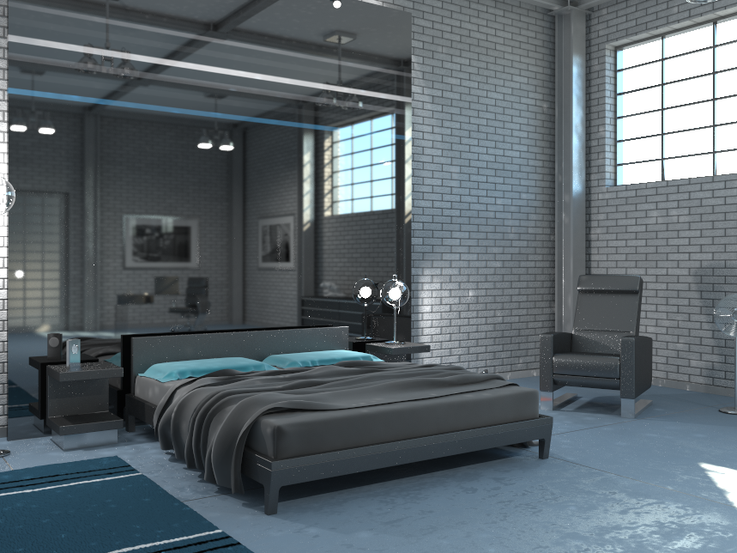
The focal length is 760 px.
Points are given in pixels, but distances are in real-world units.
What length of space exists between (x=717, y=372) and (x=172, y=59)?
17.9ft

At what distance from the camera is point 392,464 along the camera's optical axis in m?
3.97

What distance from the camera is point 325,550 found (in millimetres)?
3156

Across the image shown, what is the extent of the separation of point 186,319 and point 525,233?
12.7 feet

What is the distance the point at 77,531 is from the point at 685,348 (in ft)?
19.1

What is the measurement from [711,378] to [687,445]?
229 cm

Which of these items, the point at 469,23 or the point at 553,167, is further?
the point at 553,167

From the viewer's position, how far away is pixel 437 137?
289 inches

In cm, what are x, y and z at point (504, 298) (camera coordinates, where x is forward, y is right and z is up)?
(788, 141, -23)

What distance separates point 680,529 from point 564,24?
614 cm

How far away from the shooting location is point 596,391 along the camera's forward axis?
713 cm

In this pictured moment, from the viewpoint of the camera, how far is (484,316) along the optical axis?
7717 mm

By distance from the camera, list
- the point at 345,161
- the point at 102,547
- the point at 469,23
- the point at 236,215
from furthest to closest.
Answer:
the point at 469,23
the point at 345,161
the point at 236,215
the point at 102,547

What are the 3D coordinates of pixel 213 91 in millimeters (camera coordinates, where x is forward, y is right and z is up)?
(5880, -1205, 1436)

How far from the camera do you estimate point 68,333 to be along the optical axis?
5.30 meters

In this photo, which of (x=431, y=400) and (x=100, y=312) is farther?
(x=100, y=312)

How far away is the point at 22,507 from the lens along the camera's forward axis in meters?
3.67

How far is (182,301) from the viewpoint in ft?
18.9

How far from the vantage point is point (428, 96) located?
7.28m

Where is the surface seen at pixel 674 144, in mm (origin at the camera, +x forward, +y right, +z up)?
(7541, 3037, 1307)

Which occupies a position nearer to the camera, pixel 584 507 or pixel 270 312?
pixel 584 507

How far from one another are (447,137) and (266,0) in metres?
2.23

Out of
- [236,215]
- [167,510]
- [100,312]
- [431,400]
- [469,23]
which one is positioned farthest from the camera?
[469,23]
